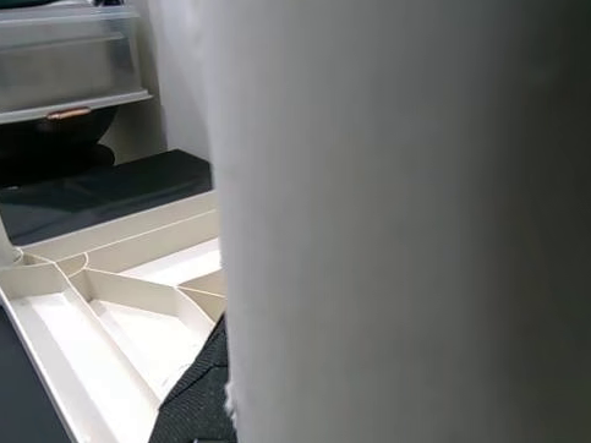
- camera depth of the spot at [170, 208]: 55cm
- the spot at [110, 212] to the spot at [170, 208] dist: 12cm
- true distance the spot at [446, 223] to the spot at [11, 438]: 37cm
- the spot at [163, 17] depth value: 76cm
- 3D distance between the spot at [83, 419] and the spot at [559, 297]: 32cm
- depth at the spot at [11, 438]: 32cm
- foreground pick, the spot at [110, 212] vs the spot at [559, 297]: The spot at [559, 297]
